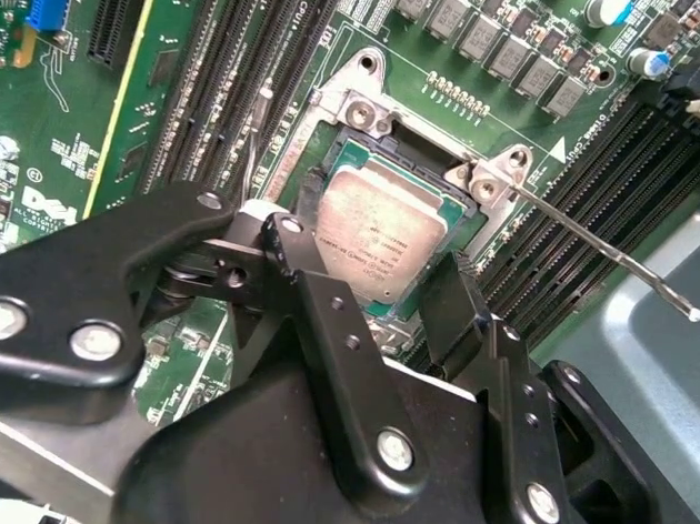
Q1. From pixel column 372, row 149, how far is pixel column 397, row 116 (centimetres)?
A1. About 1.3 cm.

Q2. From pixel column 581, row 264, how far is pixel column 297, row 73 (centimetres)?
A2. About 11.7 cm.

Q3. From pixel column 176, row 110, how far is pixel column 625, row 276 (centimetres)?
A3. About 16.6 cm.

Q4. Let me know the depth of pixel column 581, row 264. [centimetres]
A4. 15.6 cm, roughly.

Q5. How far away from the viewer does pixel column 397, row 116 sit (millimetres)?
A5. It's about 130 mm away.

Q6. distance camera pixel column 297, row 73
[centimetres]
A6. 13.0 cm, roughly.

